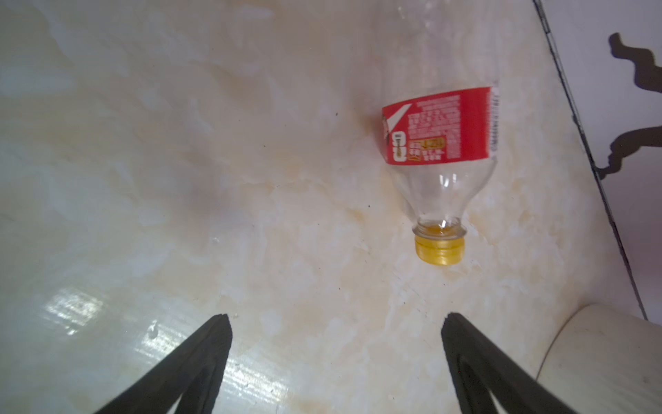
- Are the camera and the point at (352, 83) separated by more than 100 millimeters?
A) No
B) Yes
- B
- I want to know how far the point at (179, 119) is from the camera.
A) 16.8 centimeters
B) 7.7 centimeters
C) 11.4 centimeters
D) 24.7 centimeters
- C
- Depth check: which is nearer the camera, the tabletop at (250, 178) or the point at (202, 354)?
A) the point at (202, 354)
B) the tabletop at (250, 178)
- A
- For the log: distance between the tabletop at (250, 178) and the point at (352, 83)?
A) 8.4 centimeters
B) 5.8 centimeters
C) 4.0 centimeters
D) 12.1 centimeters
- A
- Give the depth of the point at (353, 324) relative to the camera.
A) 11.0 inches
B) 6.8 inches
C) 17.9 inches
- B
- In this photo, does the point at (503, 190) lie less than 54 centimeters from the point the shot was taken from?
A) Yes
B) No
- A
